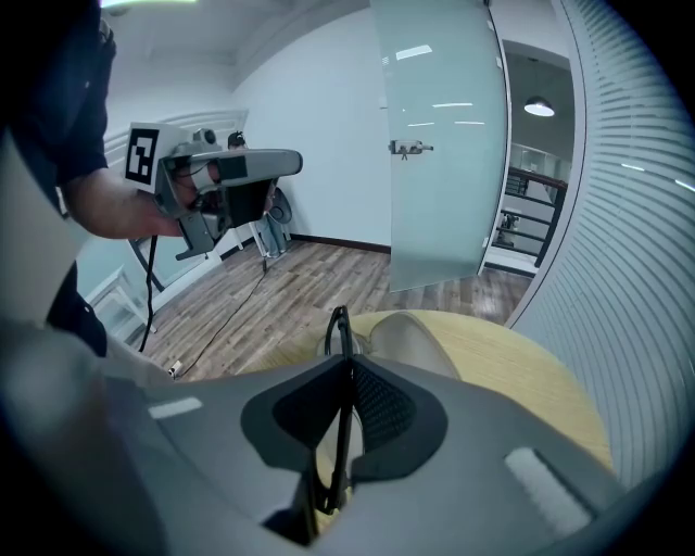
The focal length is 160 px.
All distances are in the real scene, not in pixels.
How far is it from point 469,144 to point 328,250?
170.6 cm

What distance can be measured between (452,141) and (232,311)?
6.807 feet

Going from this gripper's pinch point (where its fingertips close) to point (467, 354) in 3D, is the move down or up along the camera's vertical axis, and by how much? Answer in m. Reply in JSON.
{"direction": "down", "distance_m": 0.056}

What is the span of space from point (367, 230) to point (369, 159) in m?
0.732

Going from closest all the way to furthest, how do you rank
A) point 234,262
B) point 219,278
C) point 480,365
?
point 480,365 → point 219,278 → point 234,262

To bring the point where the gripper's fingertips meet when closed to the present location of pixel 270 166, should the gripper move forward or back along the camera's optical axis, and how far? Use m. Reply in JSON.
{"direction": "forward", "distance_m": 0.020}

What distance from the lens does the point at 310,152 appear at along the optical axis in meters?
1.501

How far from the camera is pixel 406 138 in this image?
676mm

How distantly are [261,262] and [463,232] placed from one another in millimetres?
2193

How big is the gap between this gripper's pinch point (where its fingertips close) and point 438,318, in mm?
196

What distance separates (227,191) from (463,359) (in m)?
0.359

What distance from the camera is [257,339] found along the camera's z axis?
105.8cm

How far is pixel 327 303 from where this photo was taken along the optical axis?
129.1 cm

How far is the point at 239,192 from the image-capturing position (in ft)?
0.514

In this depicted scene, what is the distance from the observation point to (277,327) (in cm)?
113.8

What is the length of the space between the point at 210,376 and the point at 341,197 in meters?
1.956

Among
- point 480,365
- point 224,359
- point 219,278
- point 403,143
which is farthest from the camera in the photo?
point 219,278

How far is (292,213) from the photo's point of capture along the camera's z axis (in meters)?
2.134

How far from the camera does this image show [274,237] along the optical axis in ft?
6.572

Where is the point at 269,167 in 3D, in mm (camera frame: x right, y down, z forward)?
(-75, -100, 127)

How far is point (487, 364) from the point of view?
168 mm

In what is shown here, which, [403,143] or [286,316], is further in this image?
[286,316]

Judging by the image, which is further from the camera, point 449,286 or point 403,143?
point 449,286

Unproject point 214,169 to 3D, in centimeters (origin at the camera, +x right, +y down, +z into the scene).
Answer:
(-12.4, -9.6, 10.8)

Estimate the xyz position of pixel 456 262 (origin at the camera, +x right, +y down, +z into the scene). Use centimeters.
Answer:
(88.3, -11.2, 123.2)

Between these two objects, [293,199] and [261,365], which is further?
[293,199]

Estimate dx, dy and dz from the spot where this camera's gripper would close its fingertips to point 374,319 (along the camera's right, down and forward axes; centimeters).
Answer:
(4.5, 1.8, 15.1)
